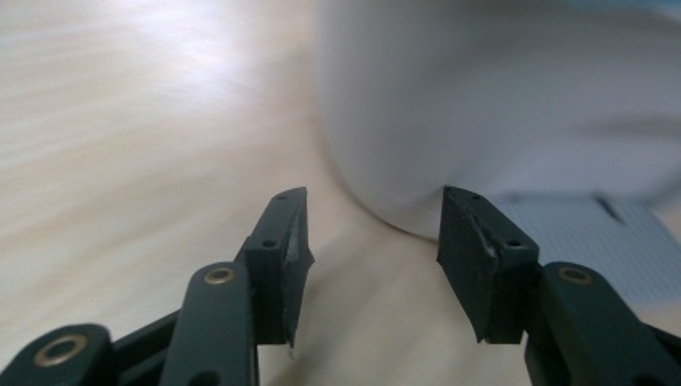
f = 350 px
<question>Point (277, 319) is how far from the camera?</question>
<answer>Somewhere near 0.075 m.</answer>
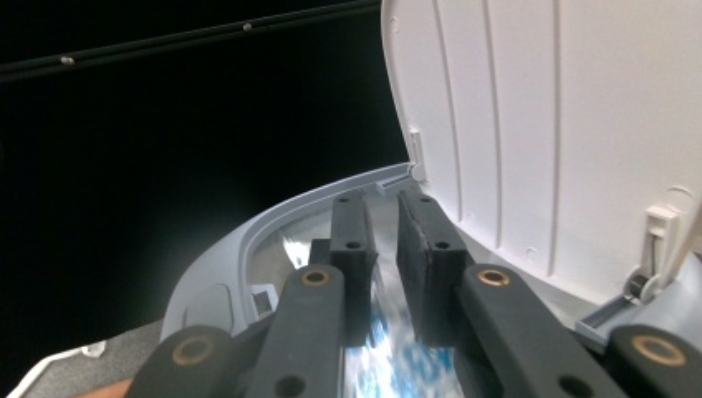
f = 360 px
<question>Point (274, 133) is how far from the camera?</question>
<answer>Somewhere near 1.228 m.</answer>
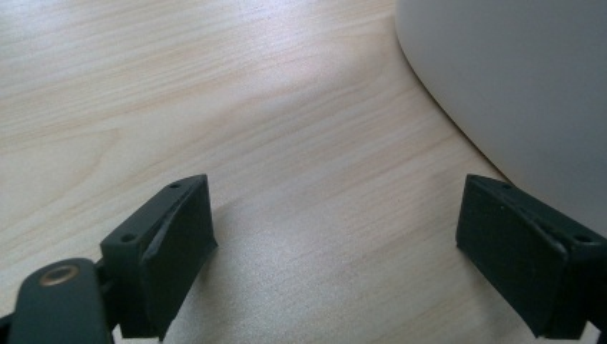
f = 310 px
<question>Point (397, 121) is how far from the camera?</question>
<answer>Somewhere near 0.138 m.</answer>
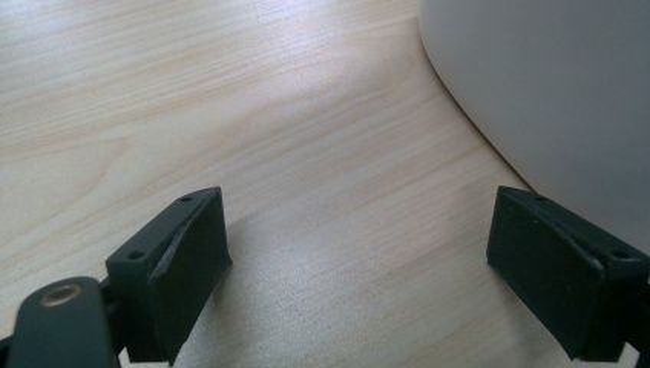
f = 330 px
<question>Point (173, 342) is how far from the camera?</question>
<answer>Somewhere near 0.068 m.</answer>
